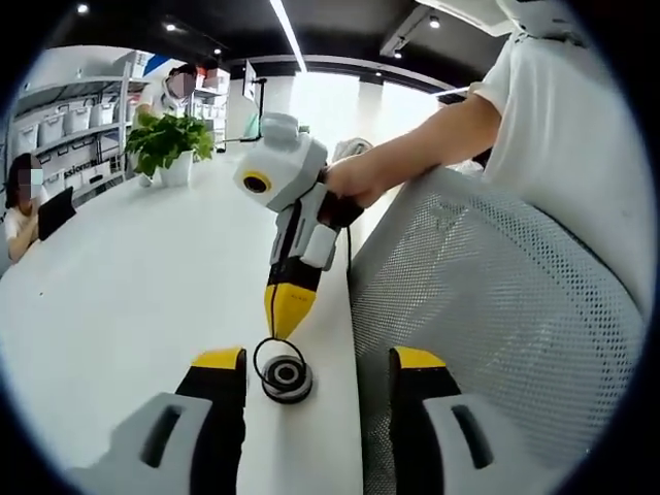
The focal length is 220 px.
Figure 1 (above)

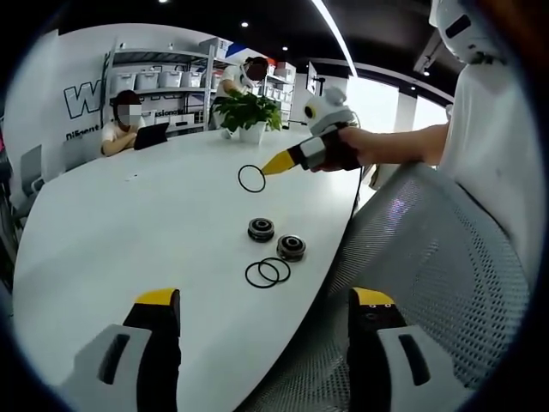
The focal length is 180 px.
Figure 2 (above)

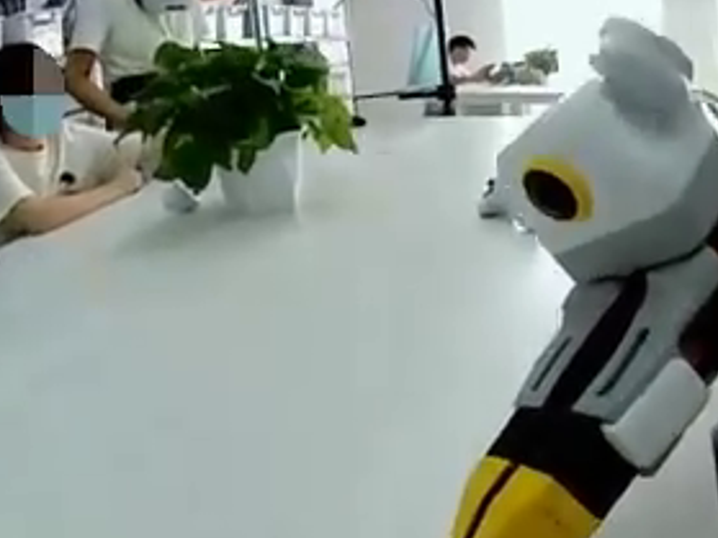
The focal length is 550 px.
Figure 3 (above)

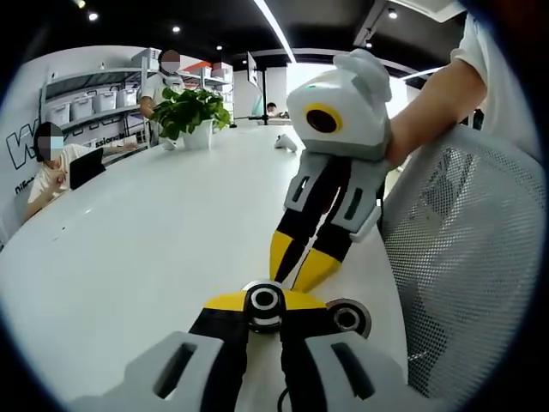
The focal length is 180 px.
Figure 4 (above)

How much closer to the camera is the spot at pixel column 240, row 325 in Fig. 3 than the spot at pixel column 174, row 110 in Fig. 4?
8.1 centimetres
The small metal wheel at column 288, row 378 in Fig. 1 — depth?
approx. 15.3 centimetres
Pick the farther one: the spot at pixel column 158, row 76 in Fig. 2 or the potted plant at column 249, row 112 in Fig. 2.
the spot at pixel column 158, row 76 in Fig. 2
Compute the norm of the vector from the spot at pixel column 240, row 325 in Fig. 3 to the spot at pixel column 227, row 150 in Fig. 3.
approx. 39.4 centimetres
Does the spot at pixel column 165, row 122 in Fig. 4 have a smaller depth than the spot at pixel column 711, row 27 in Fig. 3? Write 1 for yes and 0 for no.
1
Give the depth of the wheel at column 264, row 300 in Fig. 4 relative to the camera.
approx. 12.7 centimetres
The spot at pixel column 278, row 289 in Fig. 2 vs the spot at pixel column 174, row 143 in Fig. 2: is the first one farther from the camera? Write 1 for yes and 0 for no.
0
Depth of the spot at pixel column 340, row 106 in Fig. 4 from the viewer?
approx. 9.4 centimetres
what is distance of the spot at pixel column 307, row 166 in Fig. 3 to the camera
approx. 122.5 centimetres
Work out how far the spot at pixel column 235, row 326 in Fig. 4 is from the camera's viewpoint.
approx. 6.7 centimetres
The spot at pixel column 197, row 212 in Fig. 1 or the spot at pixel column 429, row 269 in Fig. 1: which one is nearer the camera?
the spot at pixel column 429, row 269 in Fig. 1
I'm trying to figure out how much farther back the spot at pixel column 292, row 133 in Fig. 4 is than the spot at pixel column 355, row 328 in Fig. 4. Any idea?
approx. 101.6 centimetres
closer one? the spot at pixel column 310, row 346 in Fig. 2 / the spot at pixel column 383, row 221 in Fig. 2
the spot at pixel column 310, row 346 in Fig. 2
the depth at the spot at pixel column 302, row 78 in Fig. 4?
approx. 448.0 centimetres
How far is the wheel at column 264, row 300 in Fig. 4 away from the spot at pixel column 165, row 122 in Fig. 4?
approx. 79.1 centimetres
